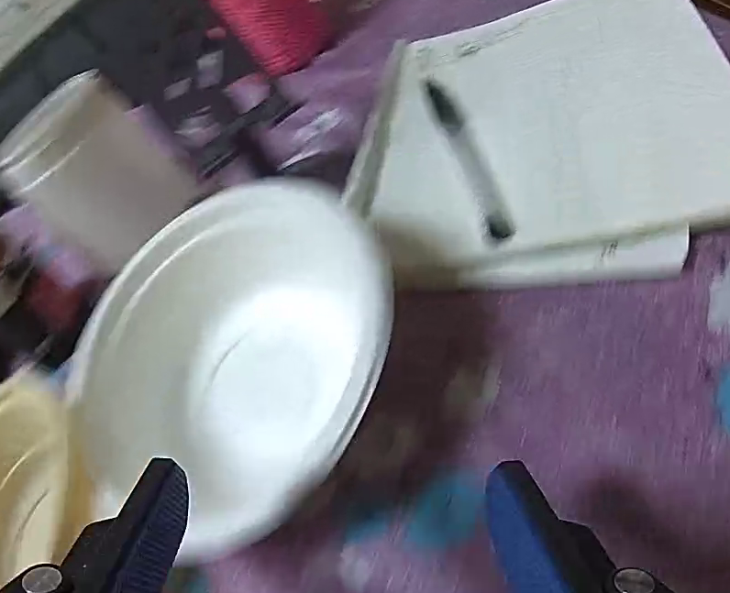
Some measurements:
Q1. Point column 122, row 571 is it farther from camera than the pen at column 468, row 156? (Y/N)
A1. N

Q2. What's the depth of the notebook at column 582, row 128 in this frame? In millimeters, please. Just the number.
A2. 214

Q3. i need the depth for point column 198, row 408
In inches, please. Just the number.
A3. 8.6

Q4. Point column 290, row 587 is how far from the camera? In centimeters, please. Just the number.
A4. 16.4

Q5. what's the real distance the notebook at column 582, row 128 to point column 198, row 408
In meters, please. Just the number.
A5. 0.195

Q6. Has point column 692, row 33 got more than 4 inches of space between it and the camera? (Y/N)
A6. Y

